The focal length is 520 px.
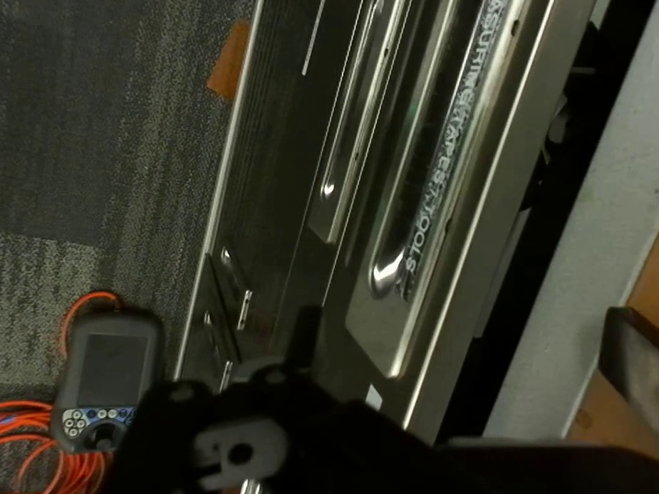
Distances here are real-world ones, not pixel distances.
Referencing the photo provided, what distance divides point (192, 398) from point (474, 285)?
0.380 feet

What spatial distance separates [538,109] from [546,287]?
6.5cm

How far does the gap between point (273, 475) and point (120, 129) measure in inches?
36.55

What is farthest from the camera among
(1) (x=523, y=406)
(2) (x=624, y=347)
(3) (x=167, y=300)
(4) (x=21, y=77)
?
(3) (x=167, y=300)

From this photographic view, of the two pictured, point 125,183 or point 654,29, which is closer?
point 654,29

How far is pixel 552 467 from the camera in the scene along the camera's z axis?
87 millimetres

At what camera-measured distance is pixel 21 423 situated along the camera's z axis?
1058mm

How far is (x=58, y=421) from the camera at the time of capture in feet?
3.32

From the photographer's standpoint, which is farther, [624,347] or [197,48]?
[197,48]

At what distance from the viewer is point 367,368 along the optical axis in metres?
0.23

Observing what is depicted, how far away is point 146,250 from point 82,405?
1.037 ft

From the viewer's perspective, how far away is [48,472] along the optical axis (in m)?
1.11

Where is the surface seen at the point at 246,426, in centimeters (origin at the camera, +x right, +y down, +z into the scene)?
(-1.8, 3.8, 11.3)

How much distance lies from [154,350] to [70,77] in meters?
0.51

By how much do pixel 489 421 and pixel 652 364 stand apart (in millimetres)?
94

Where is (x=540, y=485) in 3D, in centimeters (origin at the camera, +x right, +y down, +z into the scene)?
(3.5, 3.9, 8.3)

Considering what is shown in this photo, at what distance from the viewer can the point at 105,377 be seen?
1026 millimetres

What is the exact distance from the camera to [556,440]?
0.18 metres

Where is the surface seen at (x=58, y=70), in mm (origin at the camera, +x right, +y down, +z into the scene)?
(-435, -286, 880)

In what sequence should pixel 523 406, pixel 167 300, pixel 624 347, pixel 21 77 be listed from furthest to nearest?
pixel 167 300 > pixel 21 77 > pixel 523 406 > pixel 624 347

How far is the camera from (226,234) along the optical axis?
0.76m

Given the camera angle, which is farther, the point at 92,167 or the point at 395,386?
the point at 92,167

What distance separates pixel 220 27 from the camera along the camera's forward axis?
0.93 m
